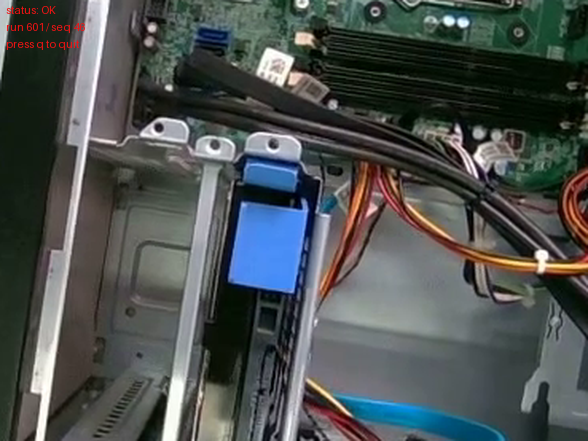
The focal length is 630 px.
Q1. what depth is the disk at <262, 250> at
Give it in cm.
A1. 19.5

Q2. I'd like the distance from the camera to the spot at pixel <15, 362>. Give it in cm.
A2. 17.5

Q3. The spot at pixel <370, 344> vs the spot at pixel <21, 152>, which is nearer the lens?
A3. spot at pixel <21, 152>

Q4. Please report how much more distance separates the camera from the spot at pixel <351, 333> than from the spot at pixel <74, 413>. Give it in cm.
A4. 8.6

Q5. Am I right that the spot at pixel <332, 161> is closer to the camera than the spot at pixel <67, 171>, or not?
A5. Nope

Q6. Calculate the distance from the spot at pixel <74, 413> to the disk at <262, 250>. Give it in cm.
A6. 13.8

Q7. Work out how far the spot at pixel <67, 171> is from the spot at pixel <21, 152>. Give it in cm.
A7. 1.4

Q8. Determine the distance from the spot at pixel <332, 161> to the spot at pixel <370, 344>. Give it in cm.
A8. 10.4

